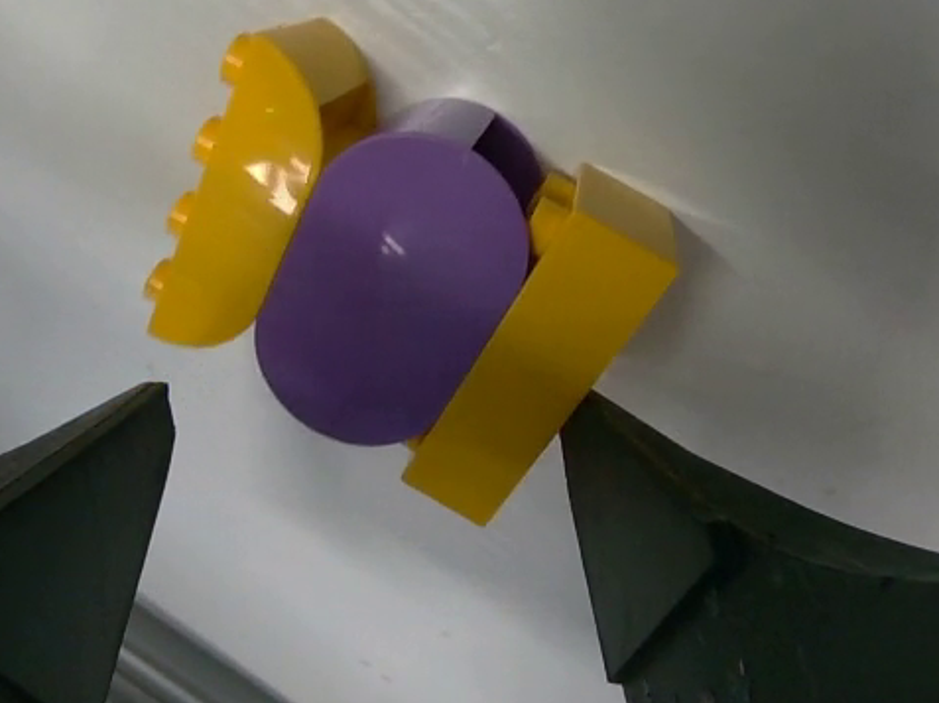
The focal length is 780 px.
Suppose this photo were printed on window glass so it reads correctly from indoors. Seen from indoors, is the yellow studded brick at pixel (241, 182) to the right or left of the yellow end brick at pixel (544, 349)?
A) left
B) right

A)

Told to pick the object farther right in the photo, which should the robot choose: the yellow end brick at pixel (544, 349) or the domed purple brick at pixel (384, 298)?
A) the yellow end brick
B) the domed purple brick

A)

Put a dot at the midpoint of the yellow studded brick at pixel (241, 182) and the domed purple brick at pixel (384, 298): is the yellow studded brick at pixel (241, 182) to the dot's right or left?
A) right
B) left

B)

